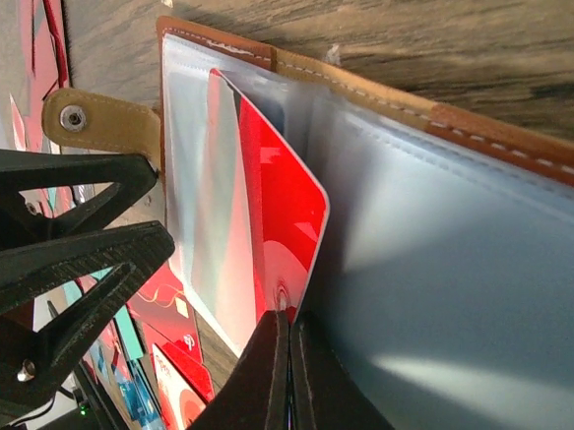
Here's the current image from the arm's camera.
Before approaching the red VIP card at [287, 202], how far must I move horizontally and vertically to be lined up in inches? left 0.0 / up 1.5
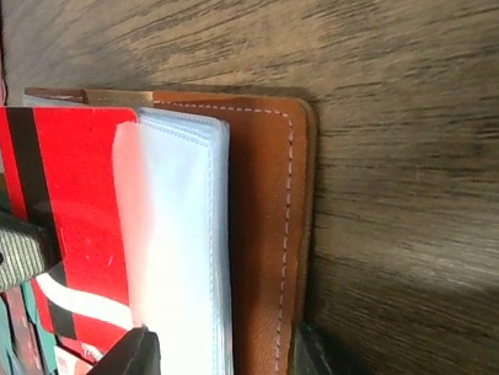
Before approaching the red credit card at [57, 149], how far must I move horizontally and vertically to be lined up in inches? left 2.0 / up 0.8
